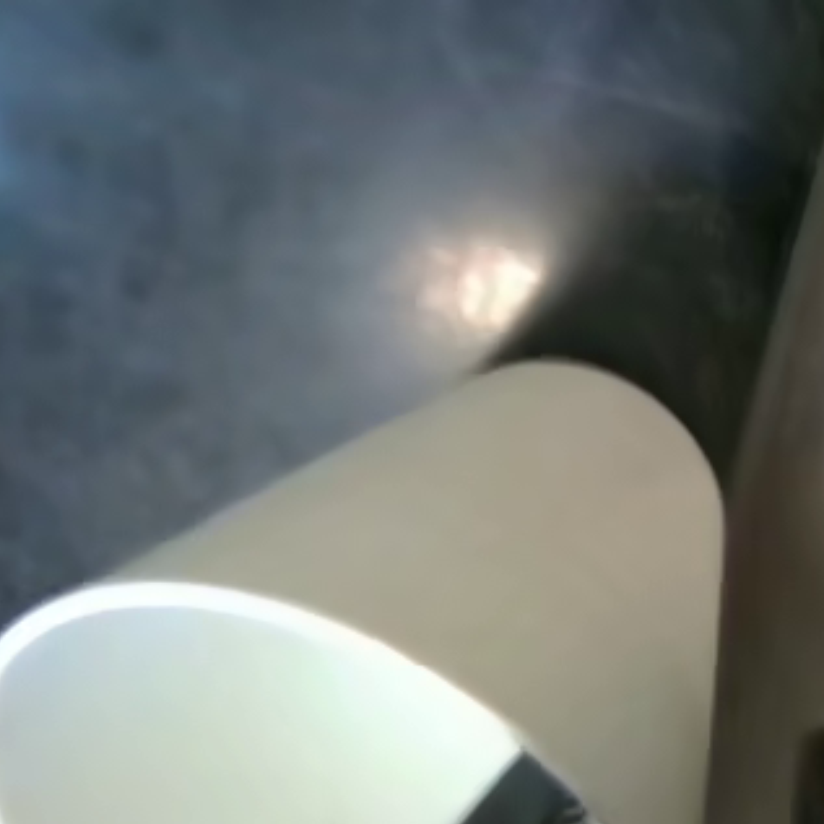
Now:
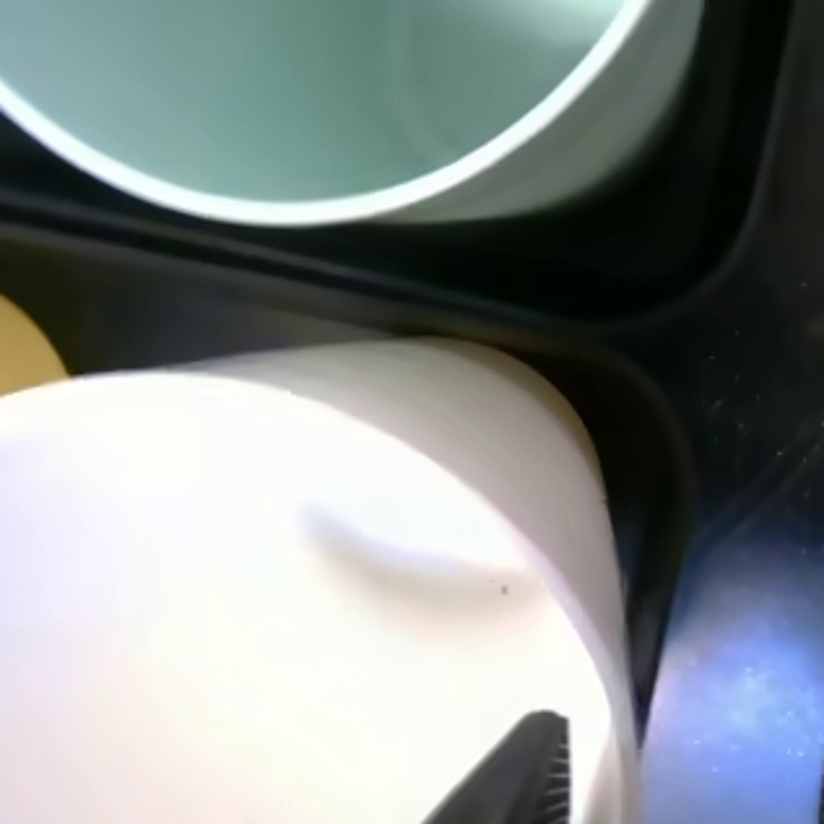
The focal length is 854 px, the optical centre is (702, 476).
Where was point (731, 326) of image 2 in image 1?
out of view
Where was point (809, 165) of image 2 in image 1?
out of view
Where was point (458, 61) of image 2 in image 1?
out of view
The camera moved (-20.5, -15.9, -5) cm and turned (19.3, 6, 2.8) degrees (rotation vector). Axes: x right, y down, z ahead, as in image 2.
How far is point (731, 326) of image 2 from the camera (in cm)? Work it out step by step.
In image 1: out of view, so can't triangulate
Depth by eye ~ 16.3 cm
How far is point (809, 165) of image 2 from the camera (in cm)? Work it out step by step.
In image 1: out of view, so can't triangulate
Depth by eye ~ 15.8 cm
